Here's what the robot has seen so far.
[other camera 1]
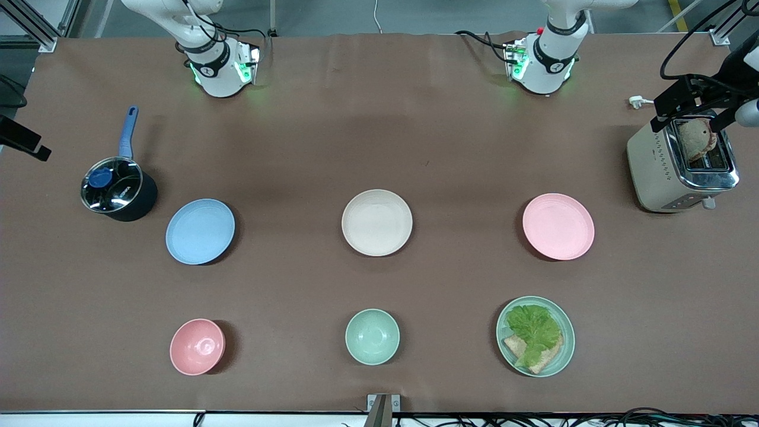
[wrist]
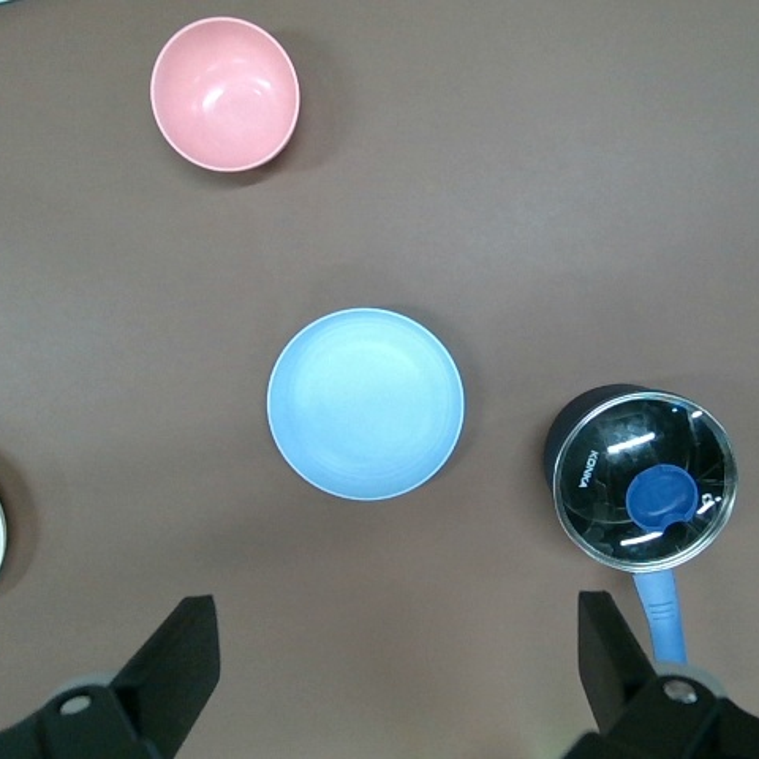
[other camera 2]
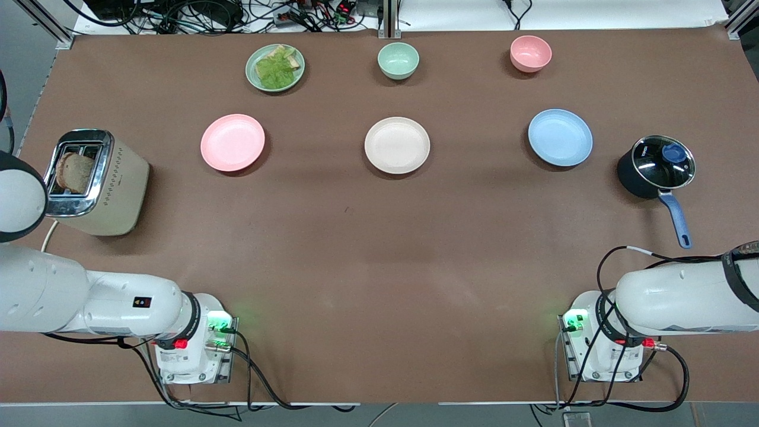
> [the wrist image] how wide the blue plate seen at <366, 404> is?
Around 199 mm
